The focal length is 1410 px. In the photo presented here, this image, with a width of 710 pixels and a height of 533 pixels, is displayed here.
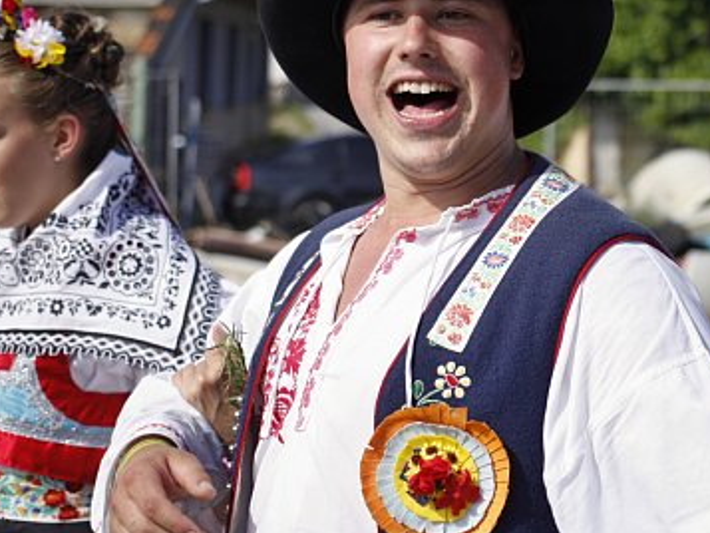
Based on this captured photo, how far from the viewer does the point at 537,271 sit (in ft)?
5.83

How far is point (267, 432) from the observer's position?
205 cm

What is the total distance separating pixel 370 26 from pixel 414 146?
20 cm

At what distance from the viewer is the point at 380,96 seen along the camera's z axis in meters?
1.96

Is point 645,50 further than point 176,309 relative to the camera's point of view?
Yes

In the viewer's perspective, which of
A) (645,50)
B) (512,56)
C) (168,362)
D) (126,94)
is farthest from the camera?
(645,50)

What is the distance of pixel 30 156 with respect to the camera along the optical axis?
10.4ft

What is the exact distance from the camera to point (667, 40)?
2079cm

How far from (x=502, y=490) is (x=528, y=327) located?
201 millimetres

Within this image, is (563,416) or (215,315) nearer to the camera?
(563,416)

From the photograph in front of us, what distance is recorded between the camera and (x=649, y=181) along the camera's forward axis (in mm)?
17998

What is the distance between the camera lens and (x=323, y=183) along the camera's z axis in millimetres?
16849

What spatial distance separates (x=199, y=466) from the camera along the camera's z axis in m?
1.93

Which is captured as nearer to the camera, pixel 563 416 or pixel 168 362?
pixel 563 416

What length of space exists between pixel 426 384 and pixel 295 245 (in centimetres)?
59

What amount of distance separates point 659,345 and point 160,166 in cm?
1431

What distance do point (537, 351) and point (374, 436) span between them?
25 centimetres

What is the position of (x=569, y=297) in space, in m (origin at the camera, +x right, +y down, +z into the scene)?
(0.26, 0.04, 1.74)

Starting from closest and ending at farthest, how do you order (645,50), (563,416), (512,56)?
1. (563,416)
2. (512,56)
3. (645,50)

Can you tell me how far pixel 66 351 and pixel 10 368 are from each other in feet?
0.41

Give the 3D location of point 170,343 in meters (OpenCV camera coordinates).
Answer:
(-0.40, 0.17, 3.07)

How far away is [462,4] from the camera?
1.94 m

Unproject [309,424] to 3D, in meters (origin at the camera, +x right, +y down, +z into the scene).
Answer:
(-0.06, 0.22, 1.93)
